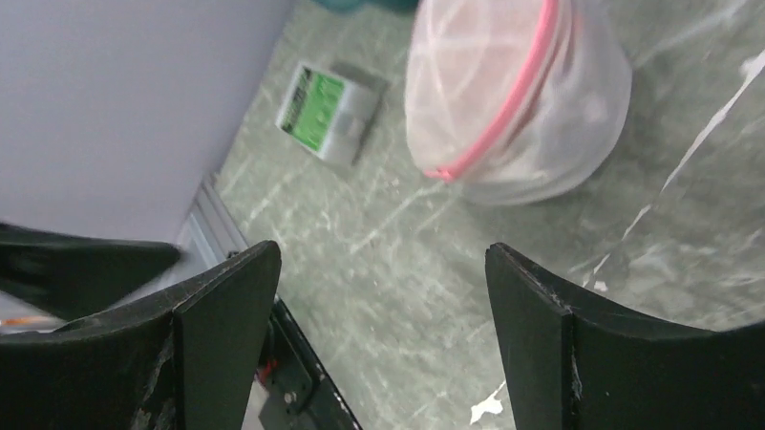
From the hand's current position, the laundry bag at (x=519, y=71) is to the right.
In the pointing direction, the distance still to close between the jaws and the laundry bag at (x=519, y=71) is 116 mm.
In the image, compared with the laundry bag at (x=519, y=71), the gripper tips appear lower.
